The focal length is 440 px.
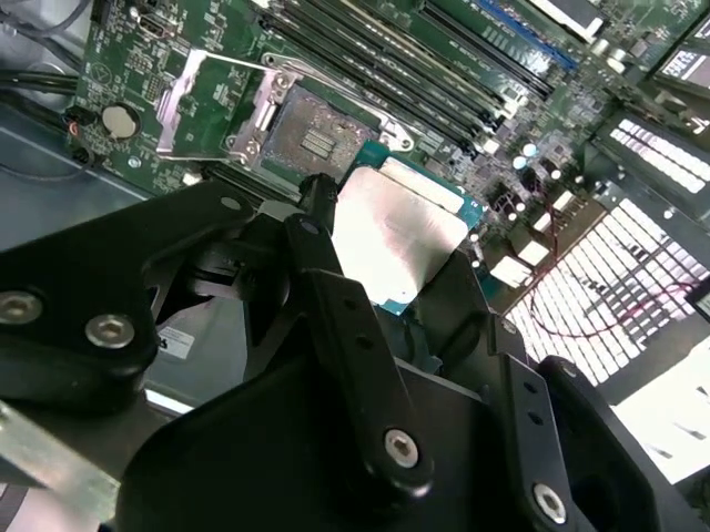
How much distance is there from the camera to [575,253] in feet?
0.88

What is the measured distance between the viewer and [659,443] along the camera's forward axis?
1.511 ft

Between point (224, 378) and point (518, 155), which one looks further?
point (518, 155)

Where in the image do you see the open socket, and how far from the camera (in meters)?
(316,139), 0.275 meters

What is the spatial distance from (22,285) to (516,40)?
258mm

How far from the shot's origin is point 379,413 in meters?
0.07

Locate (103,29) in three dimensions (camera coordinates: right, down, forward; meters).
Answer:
(-0.142, -0.133, 0.247)

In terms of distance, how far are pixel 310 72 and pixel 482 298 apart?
0.597ft

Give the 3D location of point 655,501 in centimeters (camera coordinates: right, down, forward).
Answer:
(5.6, 4.5, 8.1)

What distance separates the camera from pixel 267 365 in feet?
0.32

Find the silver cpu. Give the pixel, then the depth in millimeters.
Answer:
[398,238], 150 millimeters

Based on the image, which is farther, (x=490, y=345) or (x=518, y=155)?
(x=518, y=155)

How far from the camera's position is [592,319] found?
23.0cm

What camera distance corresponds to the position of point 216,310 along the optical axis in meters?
0.26

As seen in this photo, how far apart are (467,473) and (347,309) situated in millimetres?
36

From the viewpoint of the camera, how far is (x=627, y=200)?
0.815 ft

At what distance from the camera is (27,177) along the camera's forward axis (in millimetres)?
253

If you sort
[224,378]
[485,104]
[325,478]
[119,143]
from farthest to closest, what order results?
[119,143] → [485,104] → [224,378] → [325,478]

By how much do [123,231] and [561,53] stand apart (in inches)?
9.77
